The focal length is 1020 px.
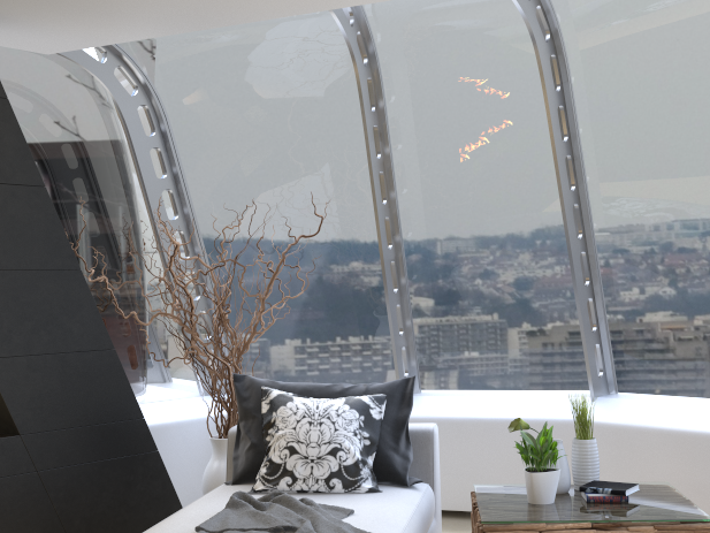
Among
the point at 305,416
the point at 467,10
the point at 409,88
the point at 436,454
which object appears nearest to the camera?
the point at 305,416

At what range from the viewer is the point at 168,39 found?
662cm

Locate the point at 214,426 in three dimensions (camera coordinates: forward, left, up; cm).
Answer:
(688, 95, -109)

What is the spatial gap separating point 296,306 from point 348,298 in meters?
0.40

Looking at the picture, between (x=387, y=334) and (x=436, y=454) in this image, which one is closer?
(x=436, y=454)

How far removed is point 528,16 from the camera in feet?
18.7

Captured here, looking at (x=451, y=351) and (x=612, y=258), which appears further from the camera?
(x=451, y=351)

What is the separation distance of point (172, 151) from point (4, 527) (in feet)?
9.83

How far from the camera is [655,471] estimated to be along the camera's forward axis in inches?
223

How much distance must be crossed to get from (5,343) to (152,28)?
1872 mm

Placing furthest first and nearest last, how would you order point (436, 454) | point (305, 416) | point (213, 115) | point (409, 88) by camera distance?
point (213, 115) > point (409, 88) > point (436, 454) > point (305, 416)

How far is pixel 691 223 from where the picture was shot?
574cm

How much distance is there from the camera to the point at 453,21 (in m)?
6.10

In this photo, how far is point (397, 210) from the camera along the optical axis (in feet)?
21.9

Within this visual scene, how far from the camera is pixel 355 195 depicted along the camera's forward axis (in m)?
6.74

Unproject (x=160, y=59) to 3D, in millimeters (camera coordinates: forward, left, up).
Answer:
(6775, 1297, 1381)

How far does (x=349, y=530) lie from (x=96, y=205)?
134 inches

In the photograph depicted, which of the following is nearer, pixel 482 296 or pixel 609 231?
pixel 609 231

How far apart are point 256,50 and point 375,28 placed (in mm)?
823

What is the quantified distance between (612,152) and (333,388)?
2.15m

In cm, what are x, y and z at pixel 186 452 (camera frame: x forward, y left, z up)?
(668, 111, -123)

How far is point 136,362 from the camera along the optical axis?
682 cm

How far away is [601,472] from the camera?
5.95 metres
